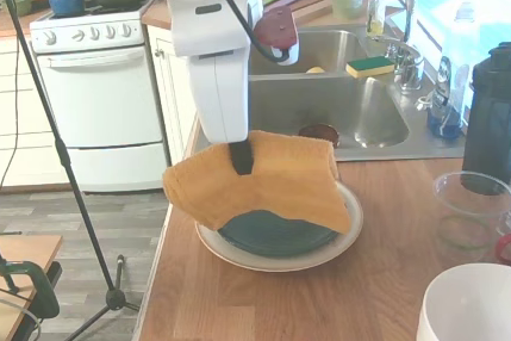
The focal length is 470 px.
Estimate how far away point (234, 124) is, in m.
0.399
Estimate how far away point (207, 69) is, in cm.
38.3
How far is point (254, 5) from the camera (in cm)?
40.3
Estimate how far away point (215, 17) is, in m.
0.382
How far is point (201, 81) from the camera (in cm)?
38.5
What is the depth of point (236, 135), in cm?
40.6
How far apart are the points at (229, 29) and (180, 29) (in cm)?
4.2
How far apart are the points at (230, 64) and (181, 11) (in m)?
0.067
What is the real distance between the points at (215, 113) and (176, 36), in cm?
7.1
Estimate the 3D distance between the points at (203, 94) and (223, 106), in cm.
2.0
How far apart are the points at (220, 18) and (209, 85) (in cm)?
5.4
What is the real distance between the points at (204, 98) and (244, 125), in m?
0.042
